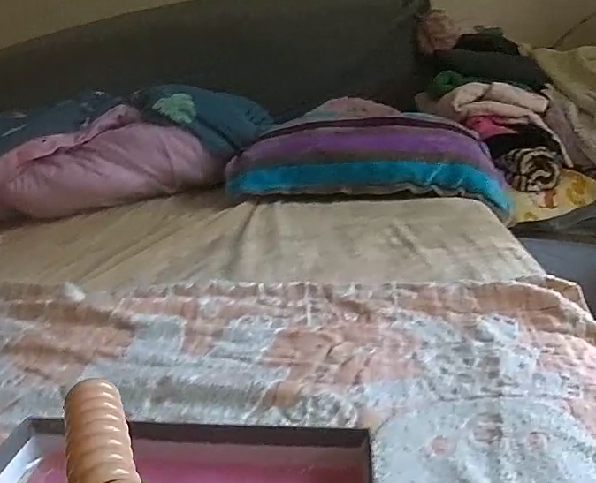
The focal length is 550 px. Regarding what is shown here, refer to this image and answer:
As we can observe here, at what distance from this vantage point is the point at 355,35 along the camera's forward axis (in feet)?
6.32

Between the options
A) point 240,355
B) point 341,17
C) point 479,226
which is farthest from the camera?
point 341,17

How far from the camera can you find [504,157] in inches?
57.41

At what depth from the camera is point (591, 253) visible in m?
1.43

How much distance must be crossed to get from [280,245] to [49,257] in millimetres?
475

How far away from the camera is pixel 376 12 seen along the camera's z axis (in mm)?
1924

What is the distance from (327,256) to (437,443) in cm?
47.4

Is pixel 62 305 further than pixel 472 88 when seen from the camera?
No

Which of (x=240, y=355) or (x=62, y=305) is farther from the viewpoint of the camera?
(x=62, y=305)

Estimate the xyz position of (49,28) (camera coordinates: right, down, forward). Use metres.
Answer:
(-0.991, -0.994, 2.093)

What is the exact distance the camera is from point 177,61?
1.97m

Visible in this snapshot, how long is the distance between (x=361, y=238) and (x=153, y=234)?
16.11 inches

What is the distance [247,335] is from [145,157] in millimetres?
823

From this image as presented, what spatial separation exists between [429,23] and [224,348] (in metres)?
1.68

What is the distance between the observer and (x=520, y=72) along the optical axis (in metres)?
1.62

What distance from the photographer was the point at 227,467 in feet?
1.31

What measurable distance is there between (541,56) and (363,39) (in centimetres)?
65.0

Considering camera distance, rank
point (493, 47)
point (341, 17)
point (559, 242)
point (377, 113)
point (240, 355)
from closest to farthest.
point (240, 355)
point (377, 113)
point (559, 242)
point (493, 47)
point (341, 17)

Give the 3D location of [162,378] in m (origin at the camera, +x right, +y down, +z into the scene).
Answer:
(-0.135, 0.136, 0.517)

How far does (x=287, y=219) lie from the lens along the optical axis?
1092 mm

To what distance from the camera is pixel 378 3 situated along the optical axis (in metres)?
1.93

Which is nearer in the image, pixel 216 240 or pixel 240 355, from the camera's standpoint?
pixel 240 355

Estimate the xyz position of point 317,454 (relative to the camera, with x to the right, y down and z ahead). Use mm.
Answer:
(20, 160, 396)
